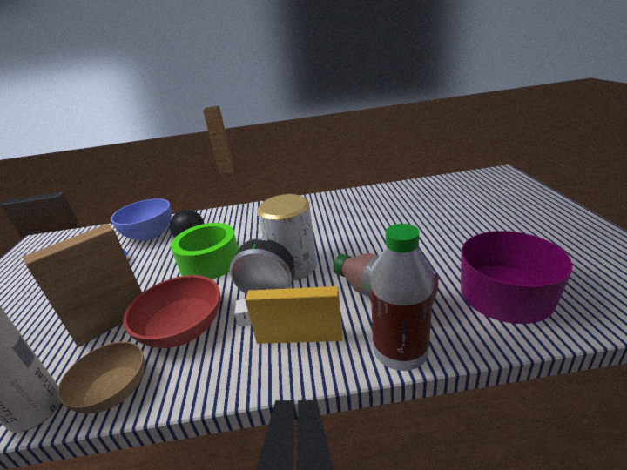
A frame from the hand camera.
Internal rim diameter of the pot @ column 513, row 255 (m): 0.11
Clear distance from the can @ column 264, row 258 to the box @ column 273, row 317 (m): 0.06
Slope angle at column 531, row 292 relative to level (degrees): 87
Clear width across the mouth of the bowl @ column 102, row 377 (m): 0.08
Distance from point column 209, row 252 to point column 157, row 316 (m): 0.11
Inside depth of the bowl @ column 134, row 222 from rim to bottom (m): 0.05
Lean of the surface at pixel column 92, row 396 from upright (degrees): 90
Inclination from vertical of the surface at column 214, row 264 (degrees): 0
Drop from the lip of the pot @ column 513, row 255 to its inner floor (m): 0.05
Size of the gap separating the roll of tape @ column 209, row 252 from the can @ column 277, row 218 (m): 0.06
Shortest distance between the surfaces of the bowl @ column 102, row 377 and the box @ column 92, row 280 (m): 0.06
